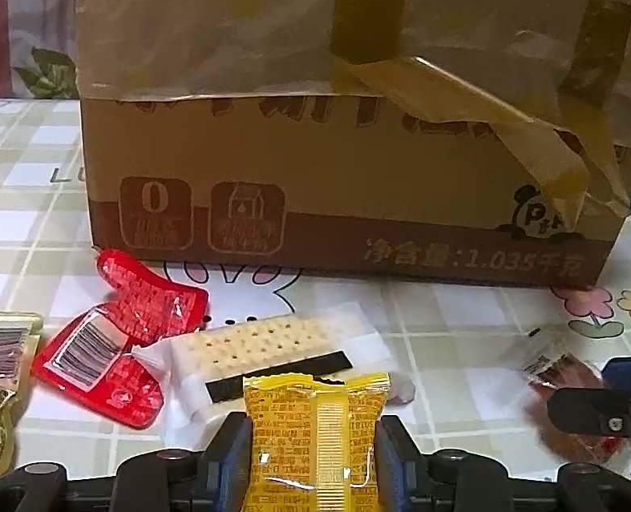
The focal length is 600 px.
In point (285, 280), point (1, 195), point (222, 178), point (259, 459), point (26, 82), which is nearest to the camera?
point (259, 459)

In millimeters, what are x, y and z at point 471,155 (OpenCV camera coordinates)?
(73, -48, 274)

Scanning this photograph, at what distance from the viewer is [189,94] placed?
246 millimetres

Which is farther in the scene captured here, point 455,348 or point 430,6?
point 455,348

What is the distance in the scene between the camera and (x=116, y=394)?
0.752ft

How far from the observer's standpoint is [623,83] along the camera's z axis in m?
0.25

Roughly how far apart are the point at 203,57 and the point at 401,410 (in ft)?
0.56

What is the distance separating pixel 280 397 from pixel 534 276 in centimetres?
21.7

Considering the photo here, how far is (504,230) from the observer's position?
301mm

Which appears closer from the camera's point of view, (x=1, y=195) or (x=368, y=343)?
(x=368, y=343)

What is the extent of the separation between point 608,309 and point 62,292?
30.0 cm

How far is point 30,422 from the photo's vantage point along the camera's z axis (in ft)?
0.70

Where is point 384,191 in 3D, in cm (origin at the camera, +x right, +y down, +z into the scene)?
(3.3, -3.1, 28.4)

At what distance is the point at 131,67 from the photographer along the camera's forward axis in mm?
238

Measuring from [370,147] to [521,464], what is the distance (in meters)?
0.15

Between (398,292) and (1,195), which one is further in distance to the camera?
(1,195)

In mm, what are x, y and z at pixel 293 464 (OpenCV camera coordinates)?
(-5, 51, 140)

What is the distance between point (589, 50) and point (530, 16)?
3.5 cm

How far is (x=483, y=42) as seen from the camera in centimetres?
23.9

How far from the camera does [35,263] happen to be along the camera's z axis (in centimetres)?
29.2

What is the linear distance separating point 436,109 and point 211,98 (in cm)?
9.4

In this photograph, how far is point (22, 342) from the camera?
237 mm

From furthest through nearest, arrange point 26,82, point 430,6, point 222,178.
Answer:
point 26,82
point 222,178
point 430,6
